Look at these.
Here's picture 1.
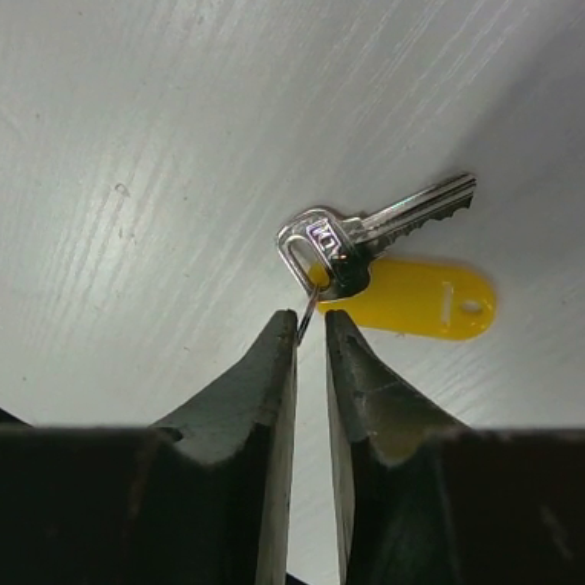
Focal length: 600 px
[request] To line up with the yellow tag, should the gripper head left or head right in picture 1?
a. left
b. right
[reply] b
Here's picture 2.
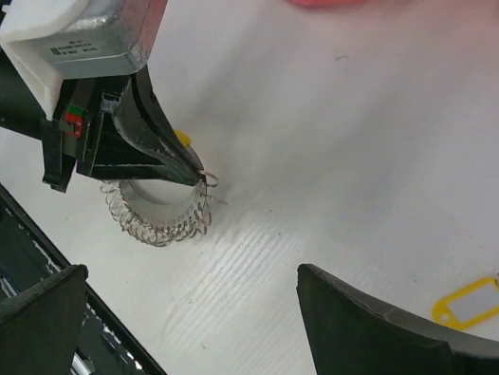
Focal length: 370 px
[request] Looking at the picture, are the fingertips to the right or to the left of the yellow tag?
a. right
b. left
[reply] b
